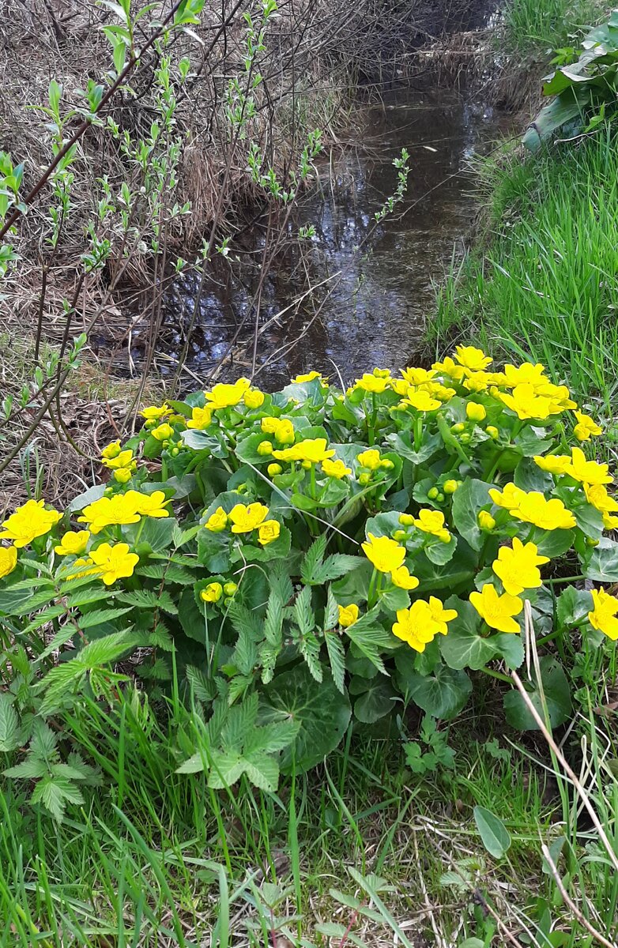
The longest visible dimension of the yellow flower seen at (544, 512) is 4cm.
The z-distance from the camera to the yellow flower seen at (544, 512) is 53cm.
